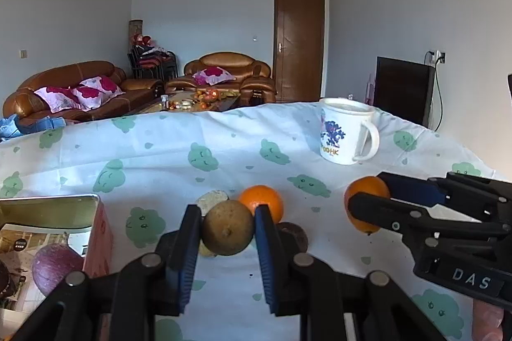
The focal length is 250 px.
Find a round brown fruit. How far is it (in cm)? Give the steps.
Position in the image: (226, 230)
Endpoints: (227, 200), (227, 255)
Apparent size = 255 − 200 = 55 px
Real size ≈ 2.5 cm
Distance from the camera = focal length × real size / apparent size = 250 × 2.5 / 55 = 11.4 cm
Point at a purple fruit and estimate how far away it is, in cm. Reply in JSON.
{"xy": [53, 262], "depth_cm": 13.2}
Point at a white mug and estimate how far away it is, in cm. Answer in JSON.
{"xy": [348, 124], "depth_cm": 36.1}
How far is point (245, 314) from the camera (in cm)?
15.8
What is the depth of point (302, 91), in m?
4.196
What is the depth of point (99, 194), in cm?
30.2
